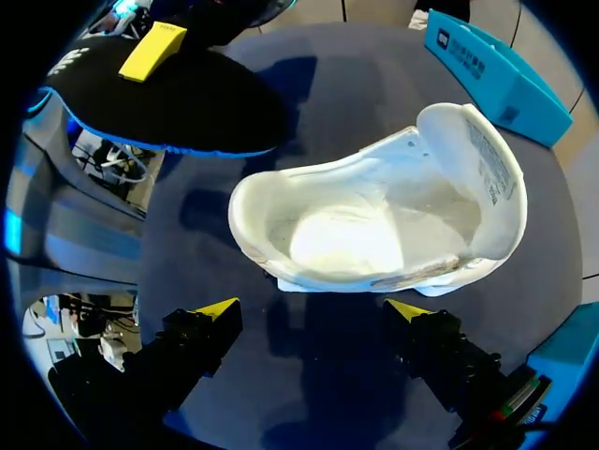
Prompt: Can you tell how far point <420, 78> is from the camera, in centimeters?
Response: 25.9cm

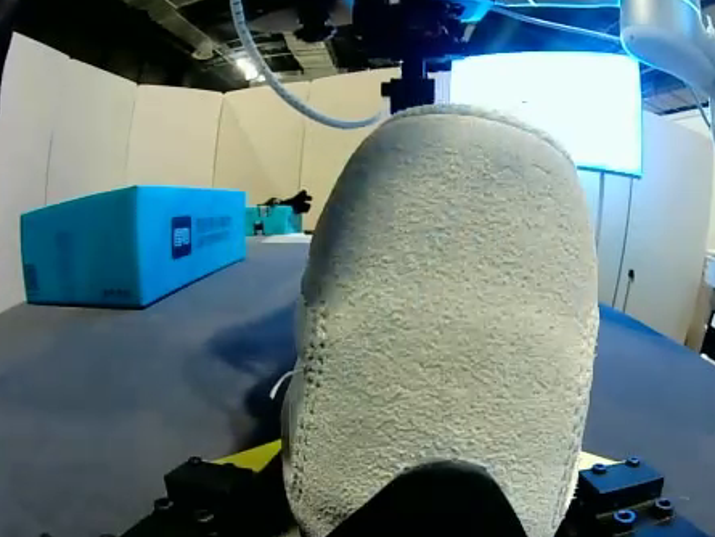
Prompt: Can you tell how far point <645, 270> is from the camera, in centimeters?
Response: 181.1cm

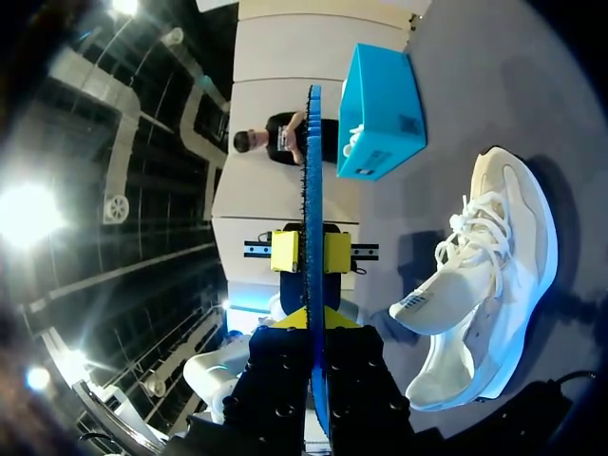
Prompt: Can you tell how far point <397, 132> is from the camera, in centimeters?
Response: 33.5cm

